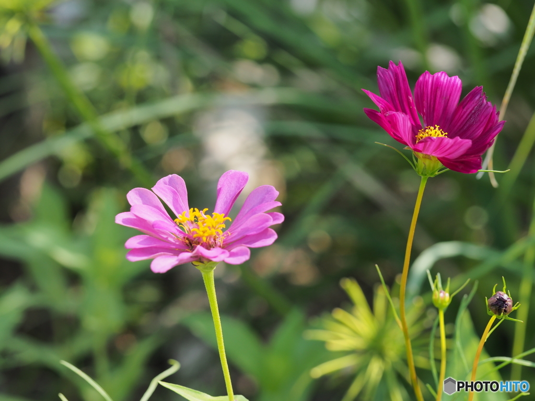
> Give me the depth of the yellow stamen cluster at (202, 224). Reply in plain English.
The depth of the yellow stamen cluster at (202, 224) is 26.9 cm.
> Based on this photo, what's the distance between the yellow stamen cluster at (202, 224) and the notched cosmos petal at (397, 90)? Reply in plain English.
The straight-line distance between the yellow stamen cluster at (202, 224) and the notched cosmos petal at (397, 90) is 8.4 cm.
> The point at (433, 114) or the point at (266, 227): which one is farther away from the camera? Reply in plain English.
Of the point at (433, 114) and the point at (266, 227), the more remote from the camera is the point at (433, 114).
